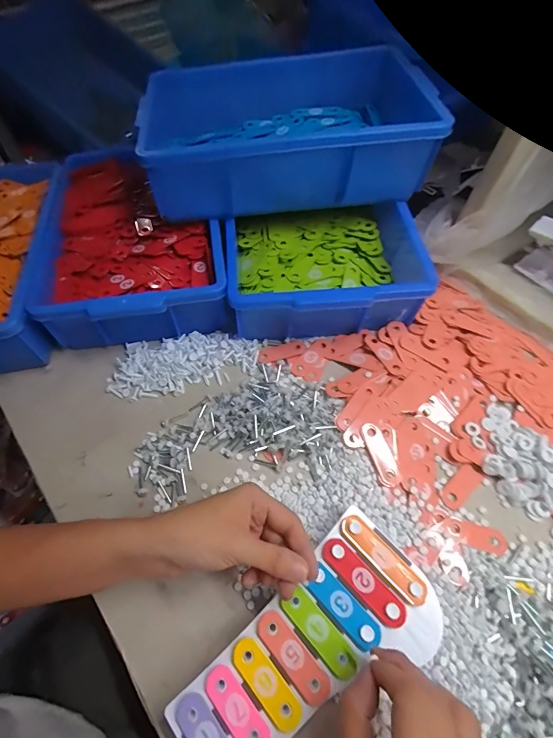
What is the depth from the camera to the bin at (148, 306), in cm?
53.7
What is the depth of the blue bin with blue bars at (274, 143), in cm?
47.8
